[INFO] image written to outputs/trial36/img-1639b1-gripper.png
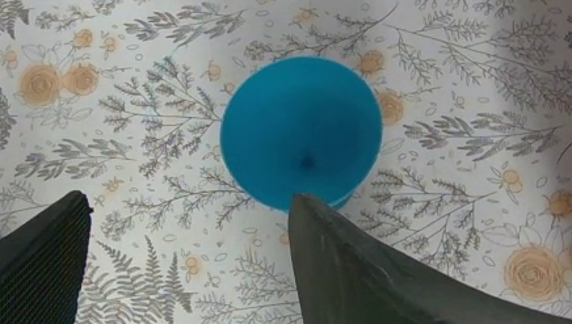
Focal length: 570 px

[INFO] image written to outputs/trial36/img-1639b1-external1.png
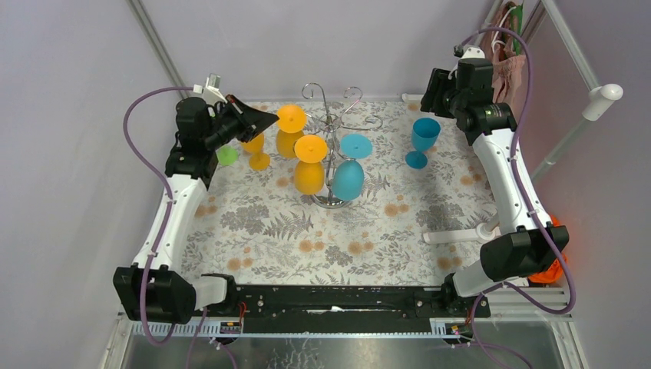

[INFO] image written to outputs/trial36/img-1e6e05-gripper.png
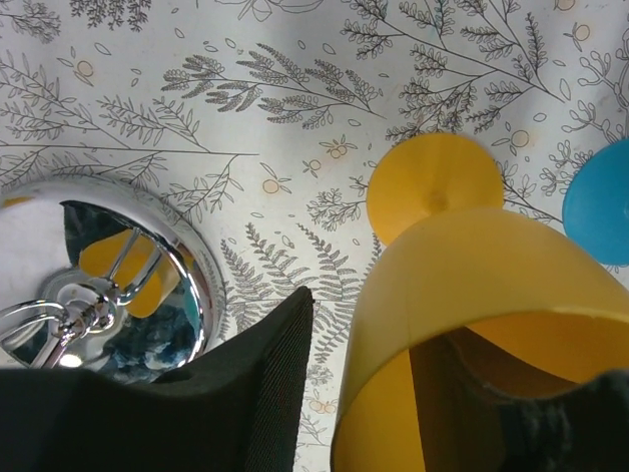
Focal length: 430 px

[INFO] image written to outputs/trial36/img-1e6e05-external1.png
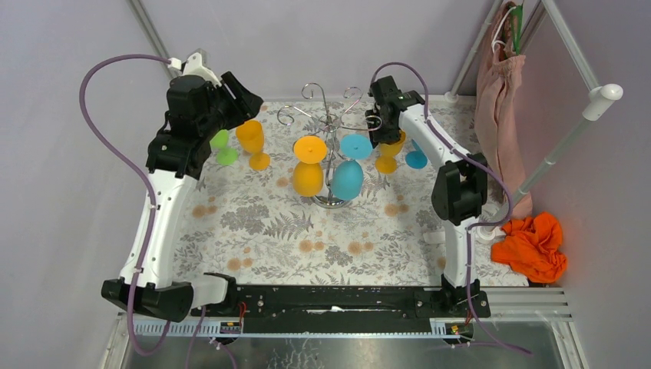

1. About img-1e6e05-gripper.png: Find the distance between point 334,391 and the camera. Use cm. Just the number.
29.7
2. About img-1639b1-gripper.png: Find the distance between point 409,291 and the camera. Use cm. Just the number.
8.8
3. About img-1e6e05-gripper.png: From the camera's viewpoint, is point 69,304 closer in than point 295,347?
no
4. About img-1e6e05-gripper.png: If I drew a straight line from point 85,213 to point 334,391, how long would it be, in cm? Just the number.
18.7
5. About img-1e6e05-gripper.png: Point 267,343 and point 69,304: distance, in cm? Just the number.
21.1
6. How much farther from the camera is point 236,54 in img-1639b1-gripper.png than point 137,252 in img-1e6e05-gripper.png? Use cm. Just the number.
23.3
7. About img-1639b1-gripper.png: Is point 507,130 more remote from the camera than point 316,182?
yes
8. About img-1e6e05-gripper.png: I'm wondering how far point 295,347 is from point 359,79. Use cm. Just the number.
15.0
